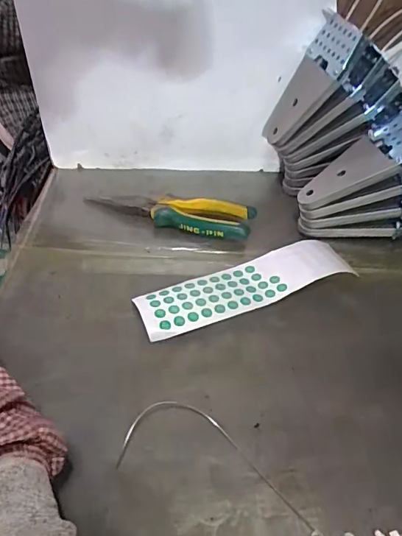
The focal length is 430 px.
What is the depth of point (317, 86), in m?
0.45
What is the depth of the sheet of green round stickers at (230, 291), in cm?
41.1
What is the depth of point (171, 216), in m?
0.47
